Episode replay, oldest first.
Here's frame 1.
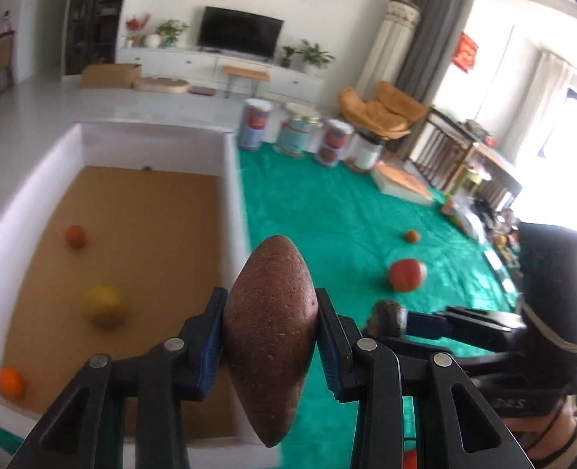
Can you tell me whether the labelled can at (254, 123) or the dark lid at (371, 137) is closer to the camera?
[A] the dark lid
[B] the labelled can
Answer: [B]
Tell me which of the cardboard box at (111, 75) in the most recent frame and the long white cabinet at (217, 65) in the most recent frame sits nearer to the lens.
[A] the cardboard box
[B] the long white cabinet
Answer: [A]
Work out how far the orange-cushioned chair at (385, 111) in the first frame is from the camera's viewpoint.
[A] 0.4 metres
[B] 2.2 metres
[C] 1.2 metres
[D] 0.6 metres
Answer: [B]
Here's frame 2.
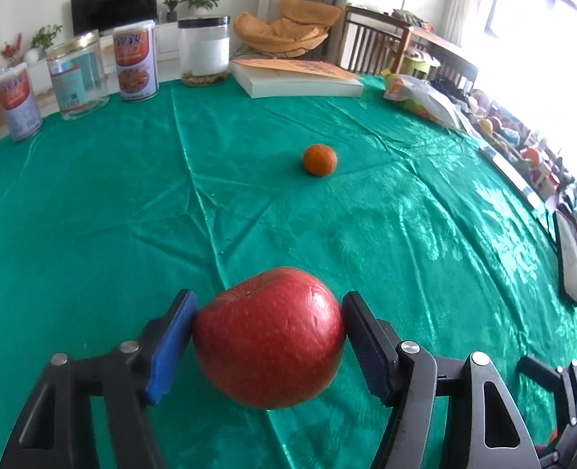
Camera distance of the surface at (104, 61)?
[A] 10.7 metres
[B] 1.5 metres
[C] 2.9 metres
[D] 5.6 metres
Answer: [B]
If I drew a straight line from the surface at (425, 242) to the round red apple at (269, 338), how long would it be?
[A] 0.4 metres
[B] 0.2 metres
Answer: [B]
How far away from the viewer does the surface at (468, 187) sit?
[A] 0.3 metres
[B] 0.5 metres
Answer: [A]
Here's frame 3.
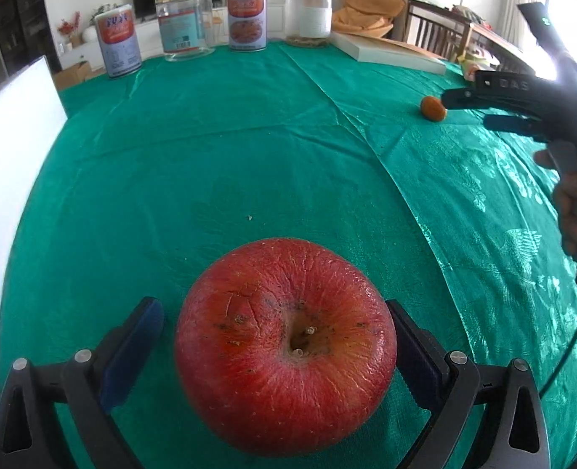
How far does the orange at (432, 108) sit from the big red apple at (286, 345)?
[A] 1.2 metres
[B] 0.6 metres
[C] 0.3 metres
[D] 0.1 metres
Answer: [C]
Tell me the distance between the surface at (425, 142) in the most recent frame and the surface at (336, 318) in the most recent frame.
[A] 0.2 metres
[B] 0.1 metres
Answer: [A]
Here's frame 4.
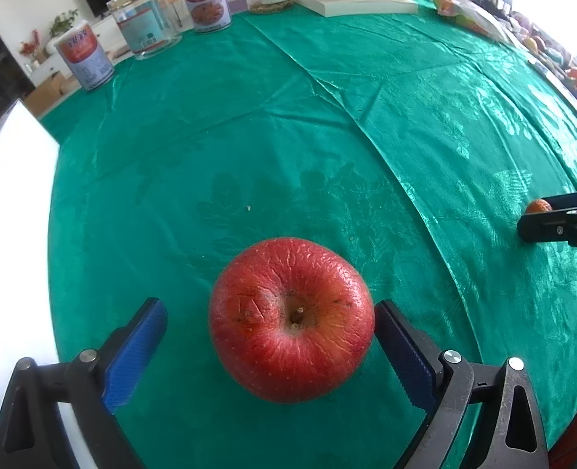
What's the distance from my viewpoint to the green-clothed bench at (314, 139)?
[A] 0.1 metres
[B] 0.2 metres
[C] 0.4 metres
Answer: [B]
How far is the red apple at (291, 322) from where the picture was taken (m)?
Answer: 0.1 metres
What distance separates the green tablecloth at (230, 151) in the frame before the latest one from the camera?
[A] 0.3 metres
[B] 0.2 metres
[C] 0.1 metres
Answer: [B]
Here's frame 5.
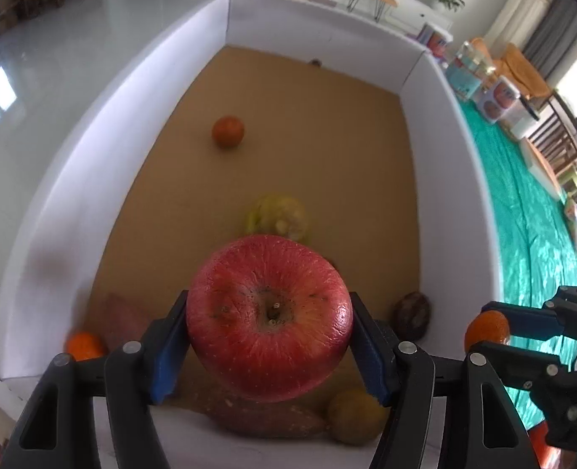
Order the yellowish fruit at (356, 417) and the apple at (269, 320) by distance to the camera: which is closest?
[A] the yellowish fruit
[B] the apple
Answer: [B]
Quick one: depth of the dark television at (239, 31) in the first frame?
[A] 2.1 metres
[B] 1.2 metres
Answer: [A]
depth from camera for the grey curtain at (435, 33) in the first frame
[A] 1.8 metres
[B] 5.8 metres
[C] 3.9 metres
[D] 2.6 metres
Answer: [A]
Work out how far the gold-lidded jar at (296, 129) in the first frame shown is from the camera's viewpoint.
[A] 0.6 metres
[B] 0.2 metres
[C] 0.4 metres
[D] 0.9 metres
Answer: [A]
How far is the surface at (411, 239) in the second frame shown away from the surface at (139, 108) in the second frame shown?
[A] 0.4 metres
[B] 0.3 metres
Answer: [A]
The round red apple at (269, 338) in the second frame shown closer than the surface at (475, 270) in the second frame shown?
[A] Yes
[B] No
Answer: [A]
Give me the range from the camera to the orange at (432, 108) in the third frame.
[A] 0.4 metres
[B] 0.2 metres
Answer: [B]
